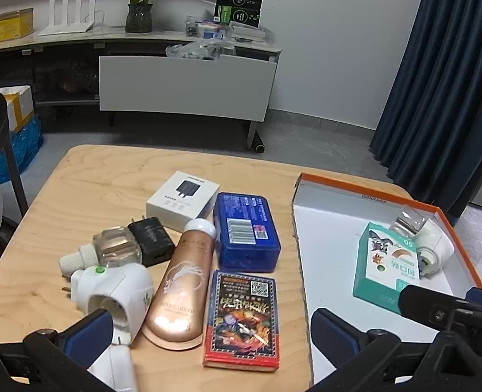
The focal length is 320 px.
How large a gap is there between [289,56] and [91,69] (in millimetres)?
926

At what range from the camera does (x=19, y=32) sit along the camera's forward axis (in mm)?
1004

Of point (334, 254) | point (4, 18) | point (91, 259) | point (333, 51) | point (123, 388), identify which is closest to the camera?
point (123, 388)

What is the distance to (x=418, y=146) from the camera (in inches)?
50.16

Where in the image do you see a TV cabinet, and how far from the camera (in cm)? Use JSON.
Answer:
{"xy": [171, 72], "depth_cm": 101.6}

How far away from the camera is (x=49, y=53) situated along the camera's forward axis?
1.004 metres

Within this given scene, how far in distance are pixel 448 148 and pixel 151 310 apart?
1.318 meters

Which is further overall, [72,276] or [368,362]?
[72,276]

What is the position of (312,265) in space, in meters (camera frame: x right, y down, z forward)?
(0.079, 0.074, 0.338)

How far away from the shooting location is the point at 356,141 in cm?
175.1

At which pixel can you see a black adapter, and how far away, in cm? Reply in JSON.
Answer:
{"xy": [152, 240], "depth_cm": 29.7}

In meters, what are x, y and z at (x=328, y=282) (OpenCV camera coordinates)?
(0.093, 0.089, 0.321)

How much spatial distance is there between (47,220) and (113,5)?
4.266ft

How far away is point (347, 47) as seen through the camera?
1.454 metres

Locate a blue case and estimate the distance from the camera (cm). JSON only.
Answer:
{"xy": [247, 231], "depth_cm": 31.5}

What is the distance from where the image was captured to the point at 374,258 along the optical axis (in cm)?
31.7

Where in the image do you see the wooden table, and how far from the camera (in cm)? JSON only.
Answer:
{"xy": [50, 220], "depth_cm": 31.9}

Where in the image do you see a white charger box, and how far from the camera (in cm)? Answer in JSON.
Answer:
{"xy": [182, 198], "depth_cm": 35.0}

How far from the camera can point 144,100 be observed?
41.74 inches

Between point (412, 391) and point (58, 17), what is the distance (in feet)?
5.326

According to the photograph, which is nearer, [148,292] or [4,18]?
[148,292]

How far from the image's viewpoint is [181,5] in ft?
4.189

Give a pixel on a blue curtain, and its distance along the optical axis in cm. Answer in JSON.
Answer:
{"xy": [452, 72], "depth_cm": 106.2}
